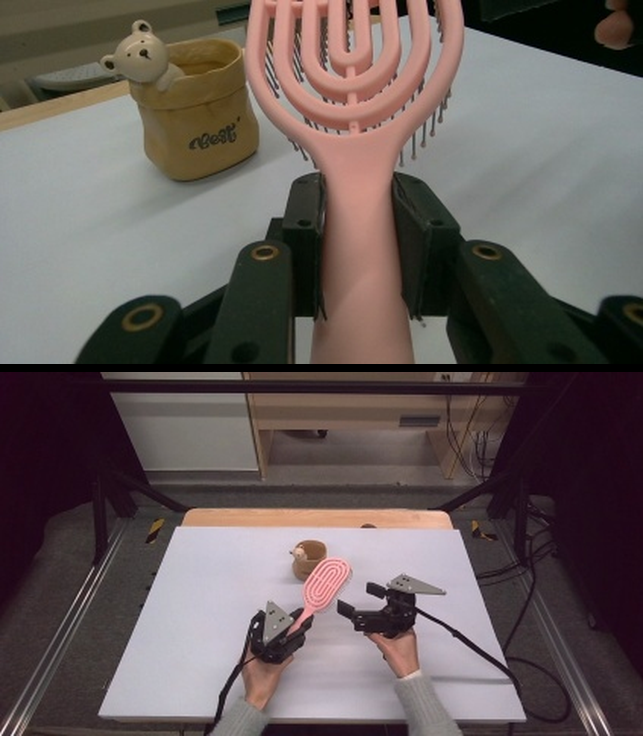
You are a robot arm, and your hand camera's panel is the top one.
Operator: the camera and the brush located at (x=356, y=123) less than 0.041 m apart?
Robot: No
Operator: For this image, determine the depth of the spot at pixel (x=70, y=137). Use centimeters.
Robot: 29.3 cm
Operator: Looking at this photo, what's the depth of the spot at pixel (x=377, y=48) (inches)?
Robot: 16.8 in
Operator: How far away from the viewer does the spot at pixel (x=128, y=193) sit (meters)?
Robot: 0.237 m
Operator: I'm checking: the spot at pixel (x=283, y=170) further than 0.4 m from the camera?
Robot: No
